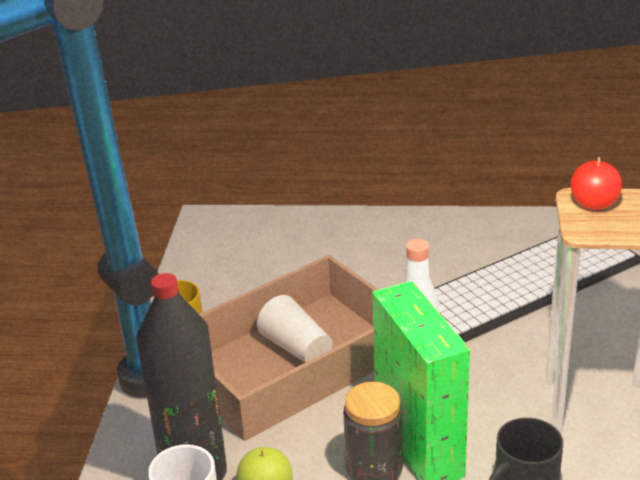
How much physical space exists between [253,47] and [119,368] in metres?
2.39

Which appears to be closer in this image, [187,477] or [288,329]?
[187,477]

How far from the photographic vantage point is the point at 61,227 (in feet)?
10.15

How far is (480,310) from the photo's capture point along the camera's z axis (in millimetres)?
1652

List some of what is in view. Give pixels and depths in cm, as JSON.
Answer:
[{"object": "jar", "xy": [373, 432], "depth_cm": 131.3}, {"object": "bottle", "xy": [180, 374], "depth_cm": 126.8}]

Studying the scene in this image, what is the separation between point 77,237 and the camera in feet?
9.99

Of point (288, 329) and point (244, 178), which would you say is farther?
point (244, 178)

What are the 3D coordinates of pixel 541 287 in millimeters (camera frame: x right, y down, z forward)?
(354, 76, 1693)

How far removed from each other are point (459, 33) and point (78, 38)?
9.101 ft

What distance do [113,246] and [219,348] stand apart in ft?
0.96

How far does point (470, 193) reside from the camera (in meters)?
3.14

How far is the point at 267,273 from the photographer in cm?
179.1

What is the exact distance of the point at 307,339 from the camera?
1.54 meters

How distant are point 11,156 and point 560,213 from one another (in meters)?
2.54

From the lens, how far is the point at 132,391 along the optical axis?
5.029 ft

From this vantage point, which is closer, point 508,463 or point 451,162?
point 508,463

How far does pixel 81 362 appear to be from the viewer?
257.0cm

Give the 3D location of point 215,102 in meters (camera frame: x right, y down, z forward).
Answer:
(-0.369, -0.486, 3.746)
